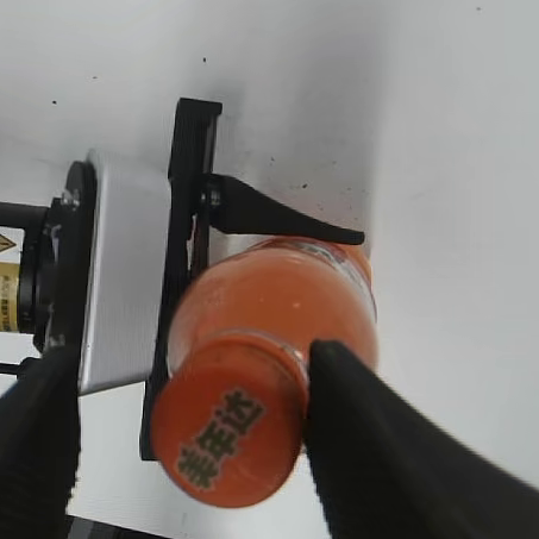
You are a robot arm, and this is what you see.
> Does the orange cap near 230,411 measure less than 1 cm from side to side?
No
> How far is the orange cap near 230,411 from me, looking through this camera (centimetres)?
11.2 cm
